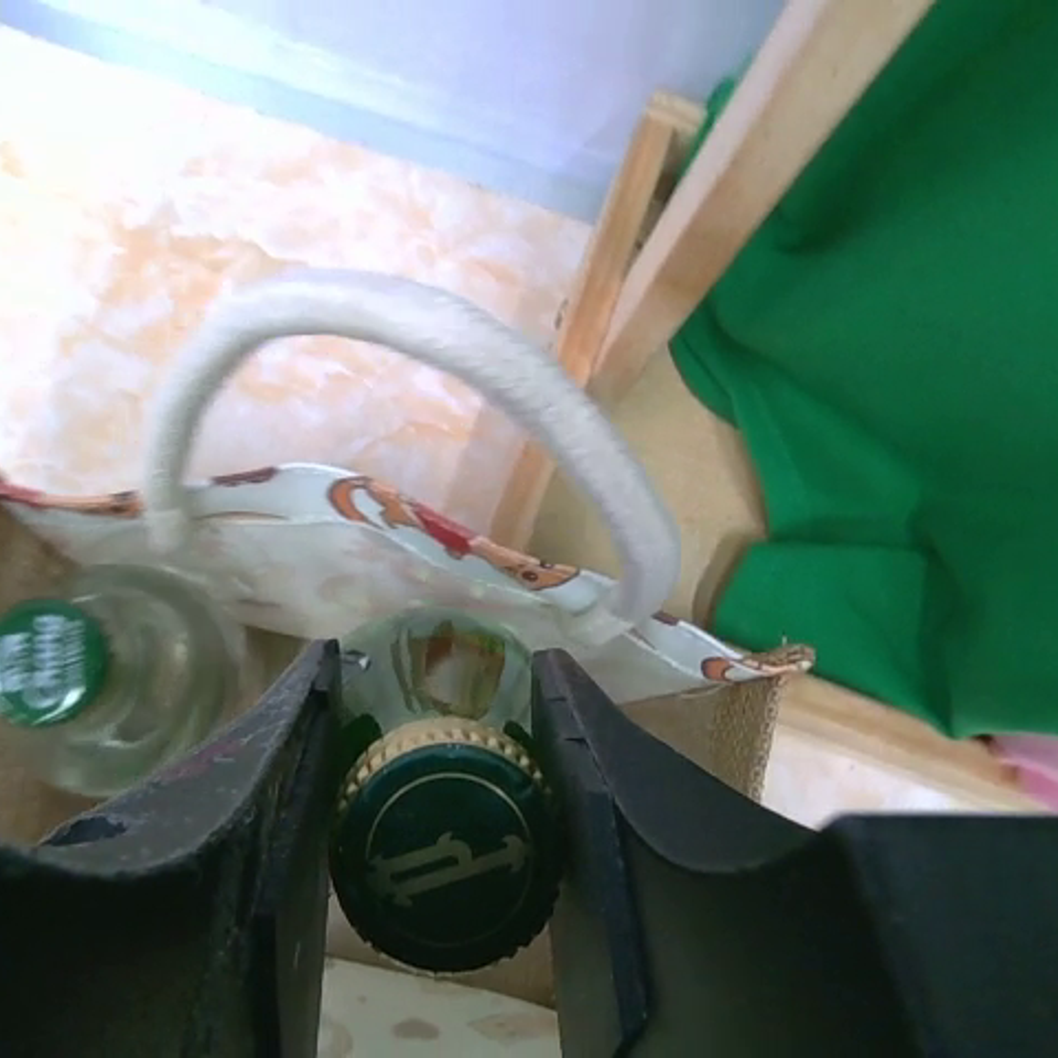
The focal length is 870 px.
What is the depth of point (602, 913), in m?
0.079
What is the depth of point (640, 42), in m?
0.358
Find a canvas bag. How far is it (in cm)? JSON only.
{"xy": [305, 552], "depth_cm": 25.9}
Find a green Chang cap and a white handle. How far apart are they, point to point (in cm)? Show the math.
Green Chang cap: pixel (441, 869), depth ≈ 10.5 cm
White handle: pixel (408, 318), depth ≈ 11.3 cm
Difference across the image ≈ 6.9 cm
Depth difference = 11.3 - 10.5 = 0.8 cm
Total distance = √(difference across the image² + depth difference²) = √(6.9² + 0.8²) = 6.9 cm
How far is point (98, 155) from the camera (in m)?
0.383
